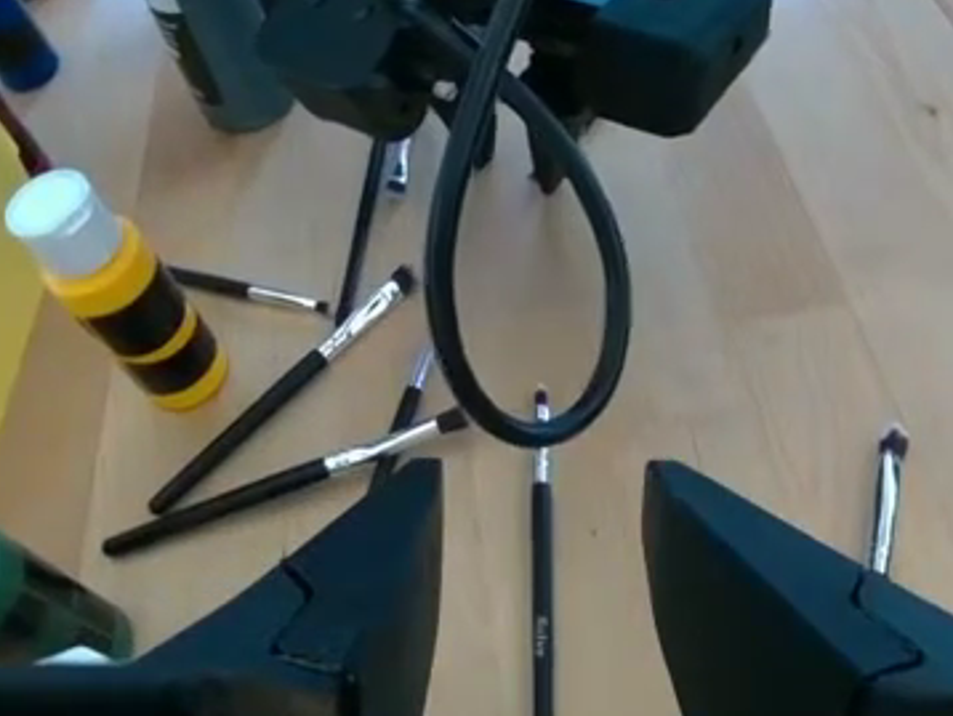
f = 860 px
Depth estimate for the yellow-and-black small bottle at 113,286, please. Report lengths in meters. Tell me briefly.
Somewhere near 0.27 meters.
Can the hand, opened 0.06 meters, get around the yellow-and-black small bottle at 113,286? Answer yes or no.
Yes.
